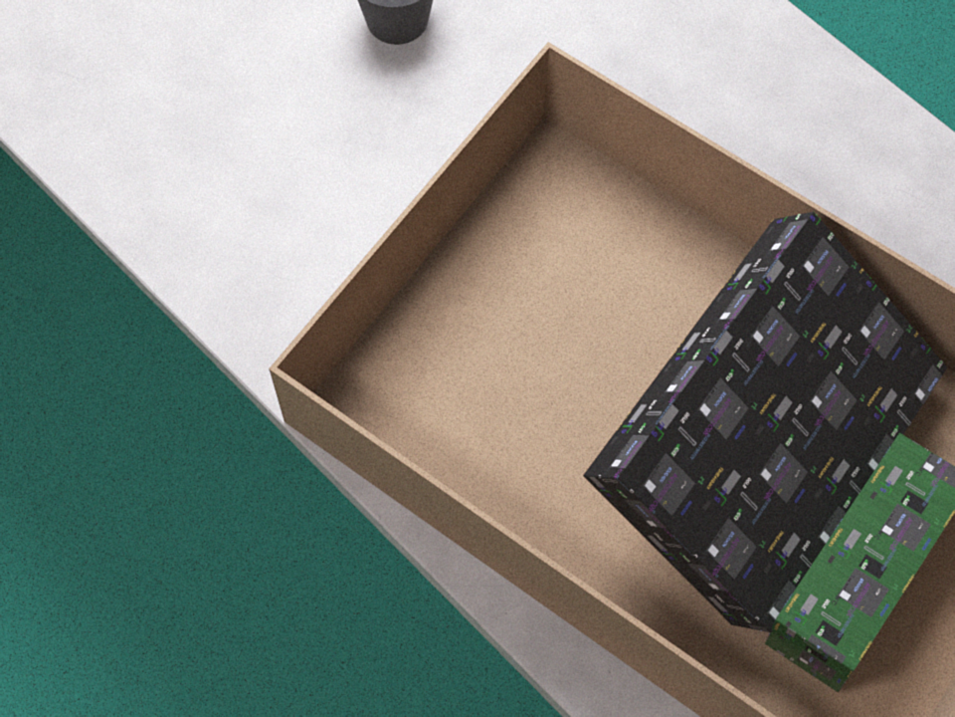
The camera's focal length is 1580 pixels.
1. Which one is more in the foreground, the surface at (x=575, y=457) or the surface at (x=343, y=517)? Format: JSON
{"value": "surface at (x=575, y=457)"}
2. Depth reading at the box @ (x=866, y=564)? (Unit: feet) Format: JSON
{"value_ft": 4.2}
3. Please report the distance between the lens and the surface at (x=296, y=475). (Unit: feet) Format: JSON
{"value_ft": 6.9}
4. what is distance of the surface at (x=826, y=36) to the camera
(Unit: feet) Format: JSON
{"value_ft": 5.2}
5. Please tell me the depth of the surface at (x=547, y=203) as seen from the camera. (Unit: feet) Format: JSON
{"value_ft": 4.9}
